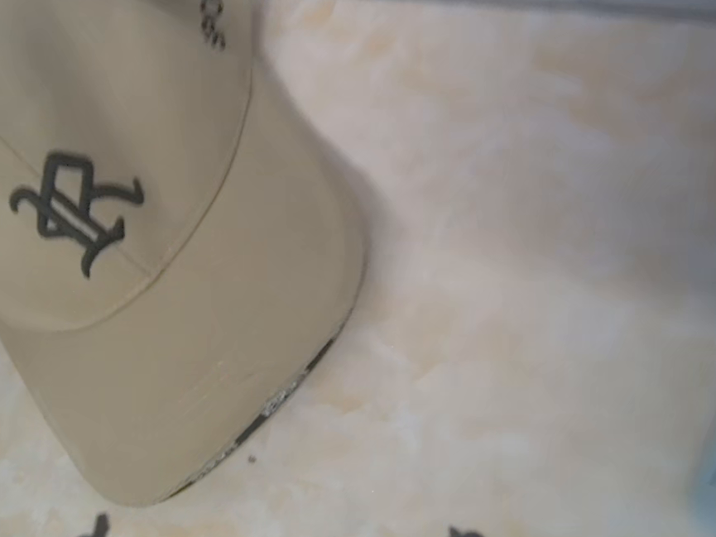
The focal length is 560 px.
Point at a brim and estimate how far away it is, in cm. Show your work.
Pixel: (155, 386)
Edges: (59, 436), (336, 169)
Apparent span = √((336 - 59)² + (436 - 169)²) = 385 px
Physical span ≈ 16.6 cm
Distance = focal length × physical span / apparent span = 560 × 16.6 / 385 = 24.1 cm
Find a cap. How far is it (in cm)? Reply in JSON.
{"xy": [117, 197], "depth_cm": 22.2}
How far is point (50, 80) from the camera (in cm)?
21.4
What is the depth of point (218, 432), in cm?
20.5
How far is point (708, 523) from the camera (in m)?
0.171
